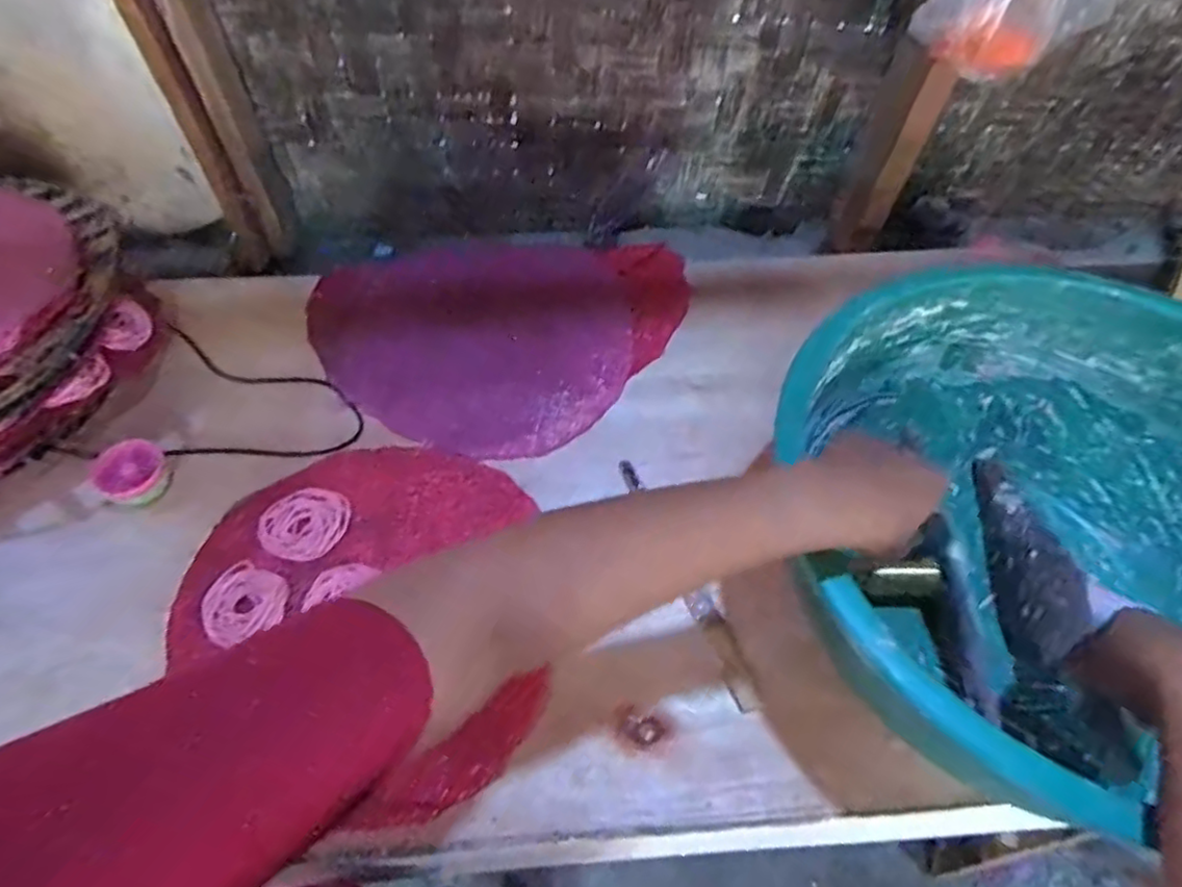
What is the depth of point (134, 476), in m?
0.659
